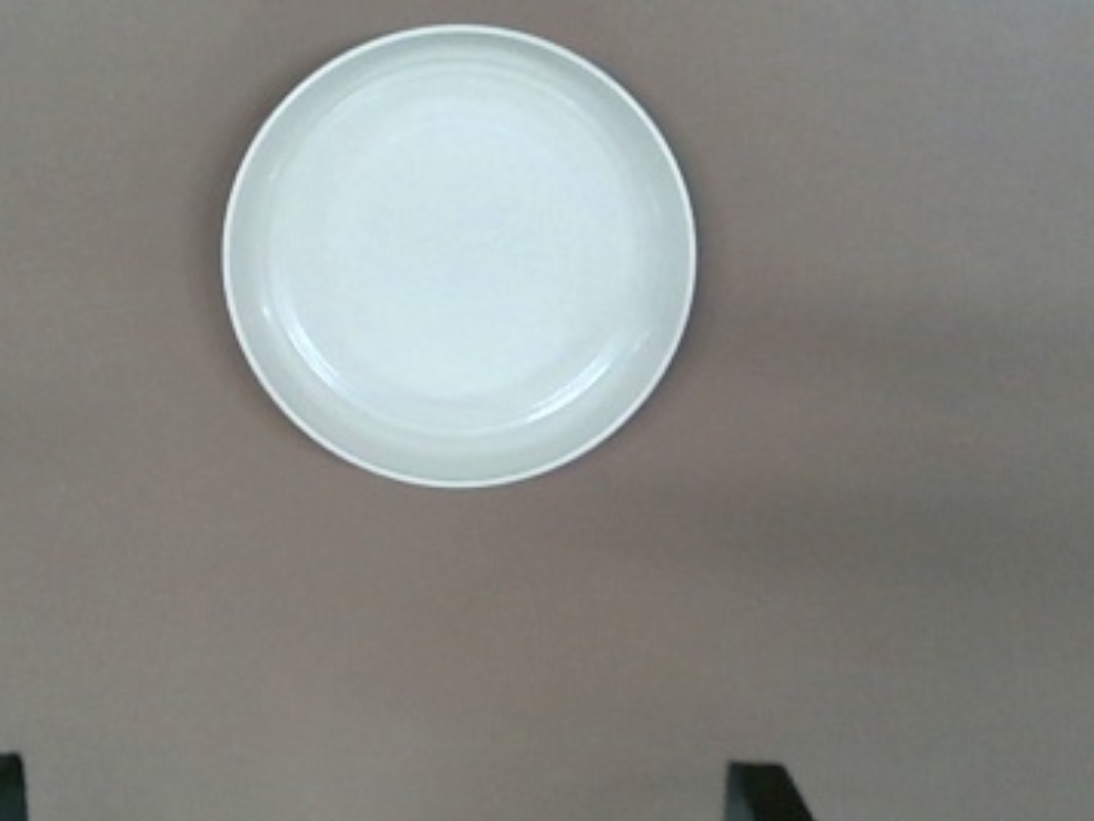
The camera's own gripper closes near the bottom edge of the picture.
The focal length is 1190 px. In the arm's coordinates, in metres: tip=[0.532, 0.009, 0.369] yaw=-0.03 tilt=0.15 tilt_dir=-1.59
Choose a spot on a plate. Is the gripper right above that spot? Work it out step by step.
Plate: at (461, 222)
Spot straight below the gripper: (429, 273)
Gap right in the image ≈ 0.014 m
Gap up in the image ≈ 0.021 m
Image right, in the arm's axes = (cos(yaw), sin(yaw)) = (cos(-0.03), sin(-0.03)) = (1.000, -0.030)
Image up, in the arm's axes = (-sin(yaw), cos(yaw)) = (0.030, 1.000)
Move = gap right × image right + gap up × image up = 0.014 × (1.000, -0.030) + 0.021 × (0.030, 1.000) = (0.015, 0.021) m
New position = tip + move = (0.532, 0.009) + (0.015, 0.021) = (0.547, 0.030) m
Distance to move = √(0.015² + 0.021²) = 0.026 m
Lined up (within 0.02 m)? 0.026 ≥ 0.02, so no
